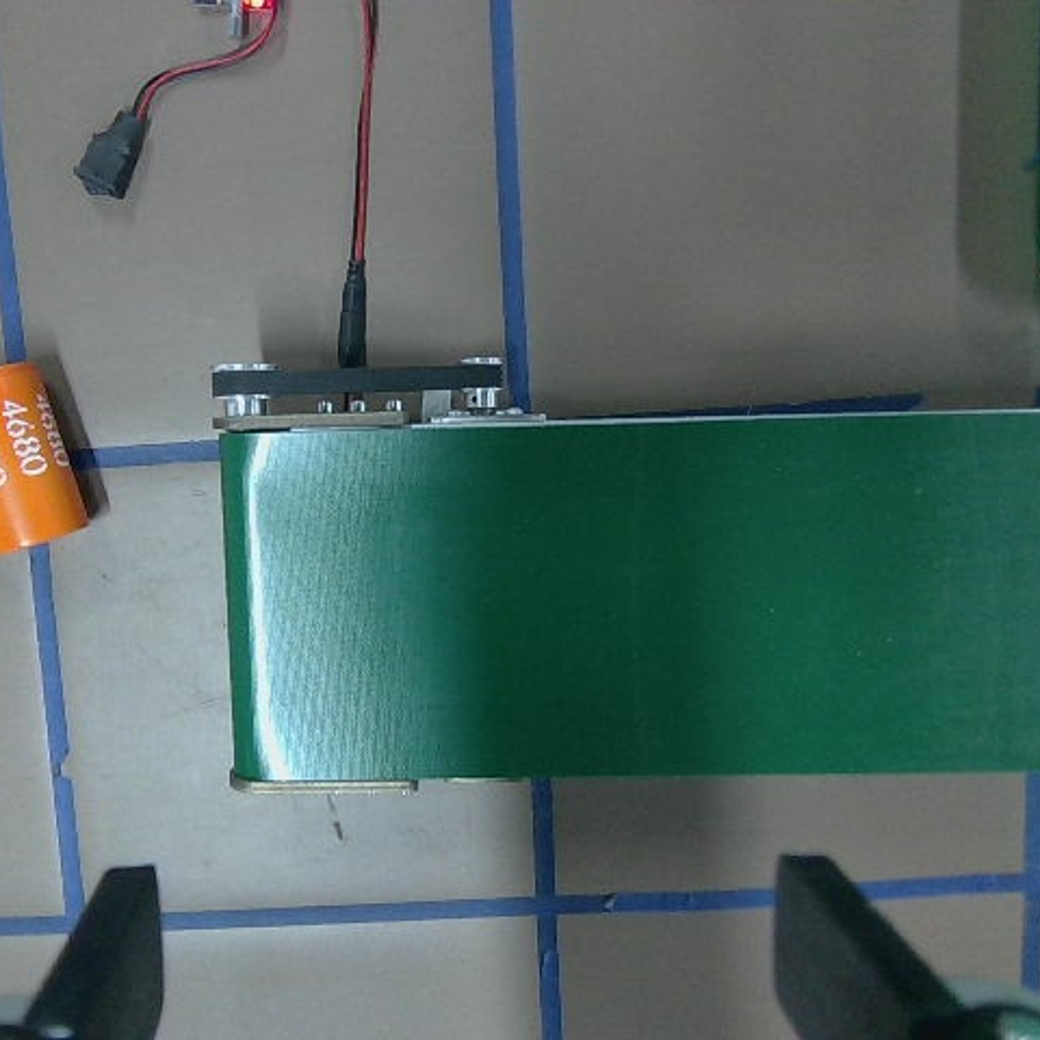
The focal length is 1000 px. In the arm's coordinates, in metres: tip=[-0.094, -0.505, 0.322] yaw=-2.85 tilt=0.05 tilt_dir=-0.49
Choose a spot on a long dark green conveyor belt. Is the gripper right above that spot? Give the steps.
Long dark green conveyor belt: pixel (824, 594)
Where the gripper would land: (436, 613)
Error right in the image ~ 0.157 m
Error up in the image ~ 0.006 m
Image right, in the arm's axes = (cos(yaw), sin(yaw)) = (cos(-2.85), sin(-2.85)) = (-0.958, -0.287)
Image up, in the arm's axes = (-sin(yaw), cos(yaw)) = (0.287, -0.958)
Move = error right * image right + error up * image up = 0.157 * (-0.958, -0.287) + 0.006 * (0.287, -0.958) = (-0.149, -0.051) m
Goal = tip + move = (-0.094, -0.505) + (-0.149, -0.051) = (-0.243, -0.556) m
Distance to move = sqrt((-0.149)**2 + (-0.051)**2) = 0.157 m
Lined up (within 0.02 m)? 0.157 >= 0.02, so no
